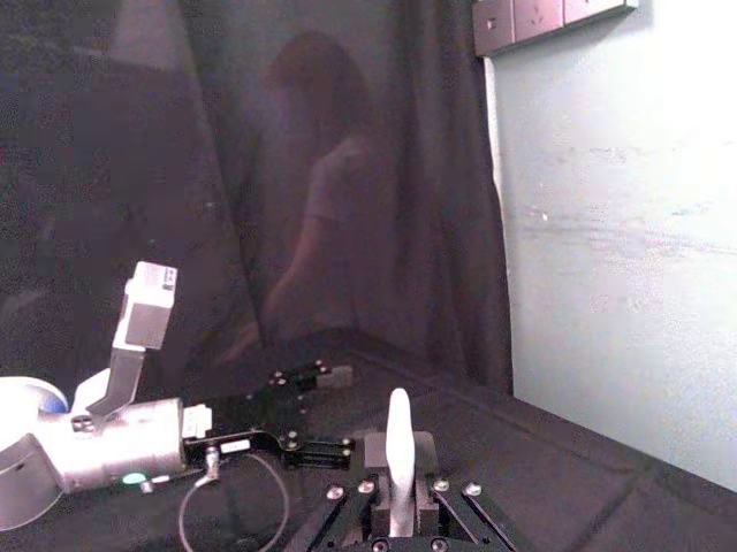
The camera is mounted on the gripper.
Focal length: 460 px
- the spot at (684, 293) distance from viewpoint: 64.7 centimetres
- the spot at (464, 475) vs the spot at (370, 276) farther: The spot at (370, 276)
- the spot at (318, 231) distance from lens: 82.5 centimetres
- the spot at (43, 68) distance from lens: 60.2 centimetres
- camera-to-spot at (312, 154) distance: 78.5 centimetres
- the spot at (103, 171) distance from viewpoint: 65.1 centimetres
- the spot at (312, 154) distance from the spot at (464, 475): 56.3 centimetres
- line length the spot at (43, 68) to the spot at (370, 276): 58.7 centimetres
